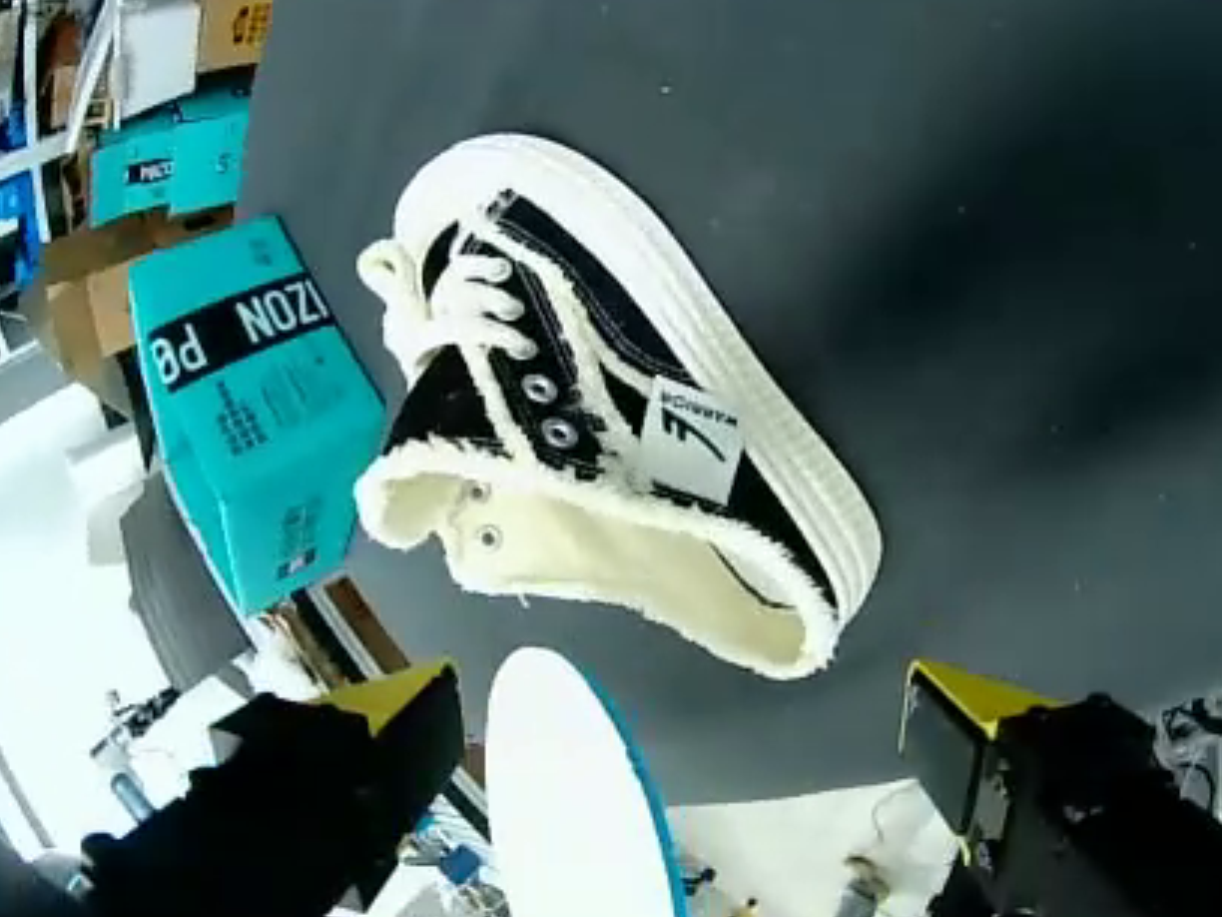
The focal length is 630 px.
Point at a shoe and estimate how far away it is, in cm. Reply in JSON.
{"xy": [606, 433], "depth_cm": 18.8}
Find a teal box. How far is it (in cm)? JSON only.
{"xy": [259, 403], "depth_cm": 37.1}
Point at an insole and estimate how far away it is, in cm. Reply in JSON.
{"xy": [588, 870], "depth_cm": 17.0}
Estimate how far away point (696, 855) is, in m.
2.366
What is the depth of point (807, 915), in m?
2.080
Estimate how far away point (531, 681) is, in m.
0.197
